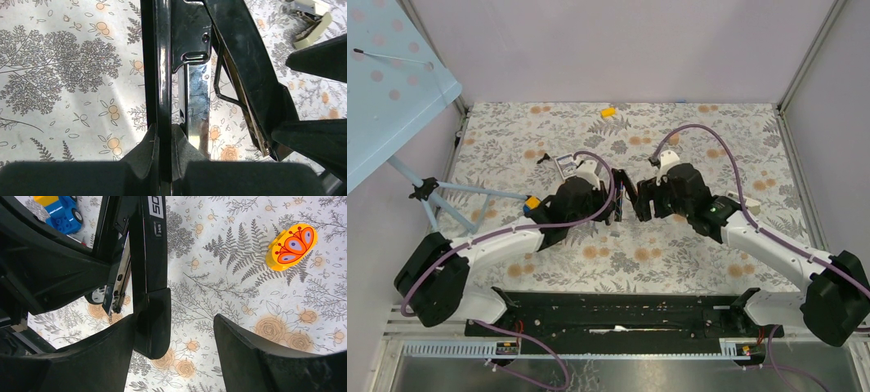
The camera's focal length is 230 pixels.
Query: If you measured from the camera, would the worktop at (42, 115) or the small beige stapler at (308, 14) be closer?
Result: the worktop
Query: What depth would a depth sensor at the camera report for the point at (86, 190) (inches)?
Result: approximately 1.2 inches
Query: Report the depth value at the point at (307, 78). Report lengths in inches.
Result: approximately 15.9 inches
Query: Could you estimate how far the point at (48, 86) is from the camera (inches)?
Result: approximately 8.7 inches
